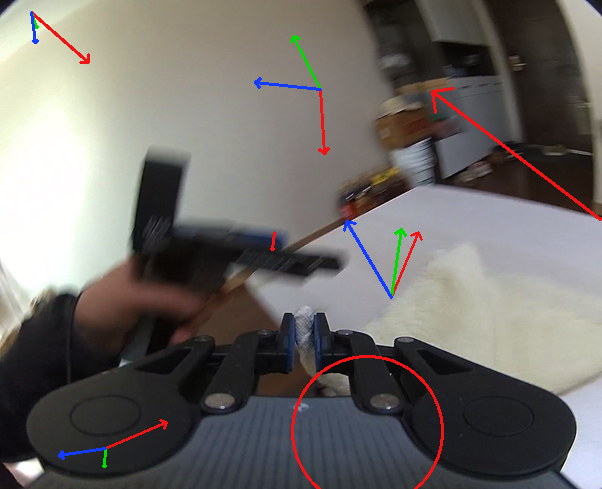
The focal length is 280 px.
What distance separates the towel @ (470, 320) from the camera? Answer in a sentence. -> Its depth is about 0.19 m.
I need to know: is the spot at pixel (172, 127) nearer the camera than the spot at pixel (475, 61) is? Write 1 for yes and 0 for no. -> 1
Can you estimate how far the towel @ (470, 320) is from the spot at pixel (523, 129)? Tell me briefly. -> Roughly 3.44 m in a straight line.
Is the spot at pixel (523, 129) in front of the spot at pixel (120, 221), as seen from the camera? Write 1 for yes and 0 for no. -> 0
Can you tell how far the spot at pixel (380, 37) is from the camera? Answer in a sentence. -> The spot at pixel (380, 37) sits about 1.72 m away.
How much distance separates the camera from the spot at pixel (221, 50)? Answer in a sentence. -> It's about 1.36 m away.
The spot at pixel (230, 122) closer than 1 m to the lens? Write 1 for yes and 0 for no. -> 0
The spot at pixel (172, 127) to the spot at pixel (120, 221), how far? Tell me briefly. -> About 0.64 m, straight-line.
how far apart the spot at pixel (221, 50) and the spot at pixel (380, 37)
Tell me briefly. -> About 1.31 m, straight-line.
